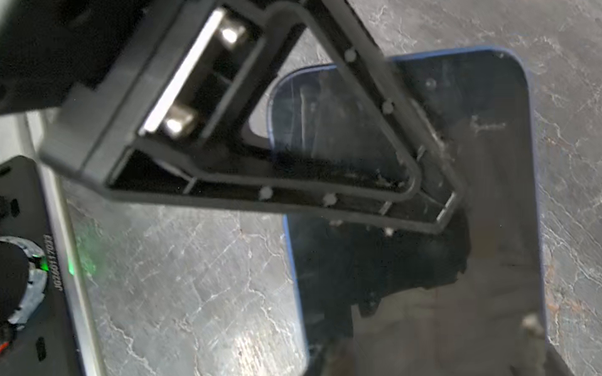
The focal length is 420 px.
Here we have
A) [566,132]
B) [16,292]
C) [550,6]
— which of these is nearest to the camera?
[566,132]

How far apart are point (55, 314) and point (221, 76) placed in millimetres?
341

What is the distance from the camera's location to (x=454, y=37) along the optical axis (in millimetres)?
352

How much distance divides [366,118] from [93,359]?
332 mm

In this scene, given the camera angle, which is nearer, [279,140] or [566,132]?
[279,140]

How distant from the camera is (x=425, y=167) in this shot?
11.1cm

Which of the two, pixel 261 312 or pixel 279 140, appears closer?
pixel 279 140

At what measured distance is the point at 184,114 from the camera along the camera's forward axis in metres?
0.100

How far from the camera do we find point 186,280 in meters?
0.376

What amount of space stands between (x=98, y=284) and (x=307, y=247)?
12.27 inches

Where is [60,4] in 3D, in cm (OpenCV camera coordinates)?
(-3.6, -2.7, 7.6)

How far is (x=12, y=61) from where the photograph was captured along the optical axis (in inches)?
3.02

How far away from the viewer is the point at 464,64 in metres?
0.107

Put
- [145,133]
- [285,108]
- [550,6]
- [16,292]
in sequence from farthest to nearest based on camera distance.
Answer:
[16,292]
[550,6]
[285,108]
[145,133]

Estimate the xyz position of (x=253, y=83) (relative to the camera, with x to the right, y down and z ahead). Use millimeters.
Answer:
(-10, -24, 107)

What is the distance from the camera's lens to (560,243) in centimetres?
28.4

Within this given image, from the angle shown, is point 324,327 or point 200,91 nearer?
point 200,91

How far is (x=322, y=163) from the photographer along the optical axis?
12.2cm

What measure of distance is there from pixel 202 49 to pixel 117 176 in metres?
0.030

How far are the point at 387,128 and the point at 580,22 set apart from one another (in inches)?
12.96

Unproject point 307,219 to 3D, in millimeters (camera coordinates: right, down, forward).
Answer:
(3, 8, 127)

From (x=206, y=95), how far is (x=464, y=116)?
2.56 inches

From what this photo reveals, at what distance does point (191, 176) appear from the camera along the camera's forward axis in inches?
4.18
